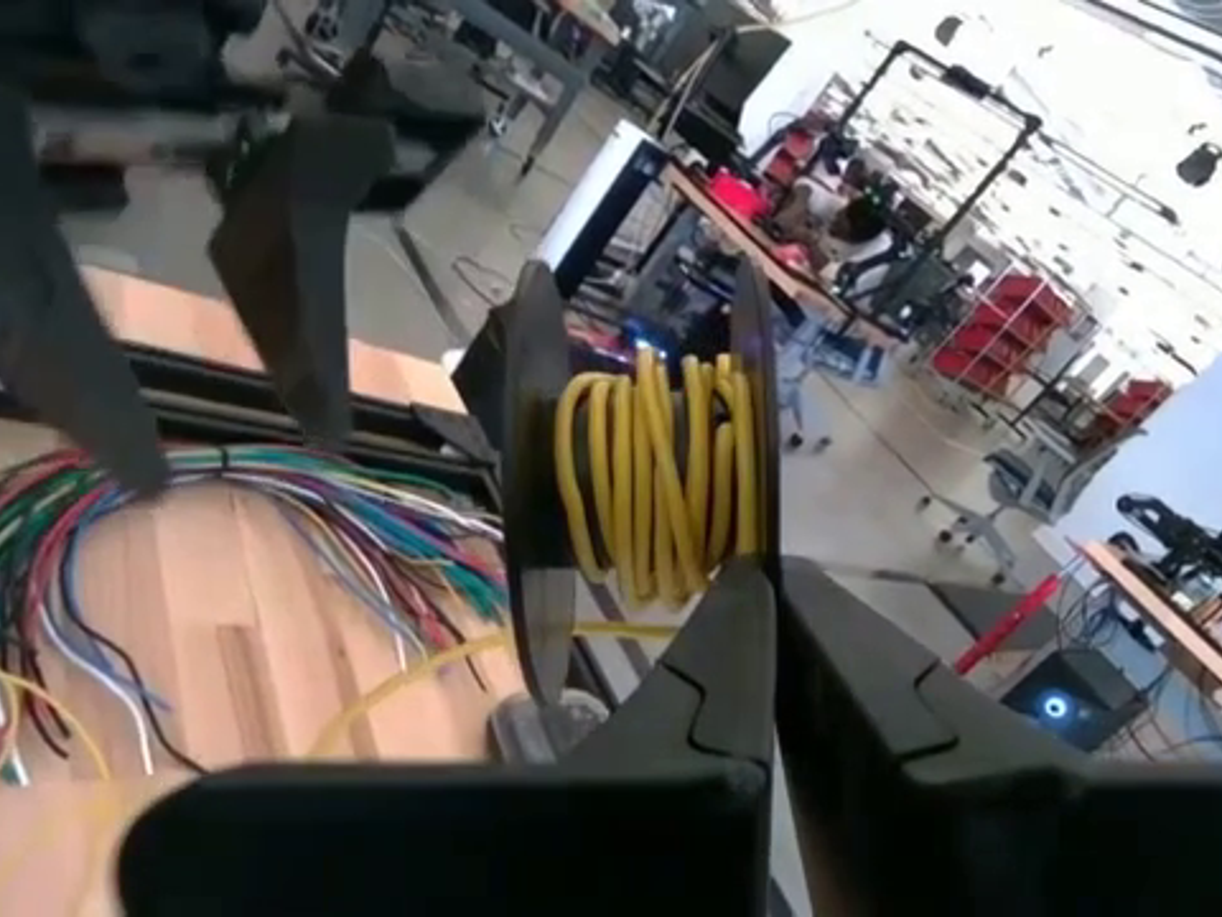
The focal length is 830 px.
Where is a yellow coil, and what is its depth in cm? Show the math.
Location: (665, 505)
Edge pixels: (558, 477), (757, 477)
Size in pixels = 757 − 558 = 199 px
Physical size ≈ 3.1 cm
Depth = focal length × physical size ÷ size in pixels = 830 × 3.1 ÷ 199 = 12.9 cm
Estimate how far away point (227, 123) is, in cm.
19.7
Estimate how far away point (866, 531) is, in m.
3.748
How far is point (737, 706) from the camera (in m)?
0.065
